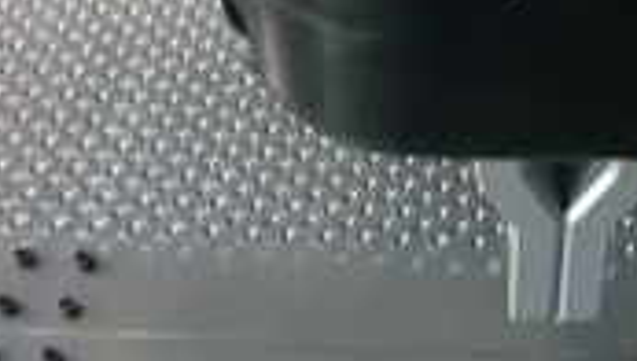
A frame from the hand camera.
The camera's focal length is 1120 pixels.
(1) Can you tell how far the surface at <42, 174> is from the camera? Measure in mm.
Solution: 634
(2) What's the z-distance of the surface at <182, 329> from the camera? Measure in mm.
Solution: 552
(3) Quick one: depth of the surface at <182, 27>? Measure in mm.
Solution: 720
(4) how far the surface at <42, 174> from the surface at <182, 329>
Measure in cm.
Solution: 13.8
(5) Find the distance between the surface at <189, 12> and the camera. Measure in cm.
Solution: 73.0
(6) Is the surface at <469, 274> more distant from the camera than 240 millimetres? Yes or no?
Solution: yes
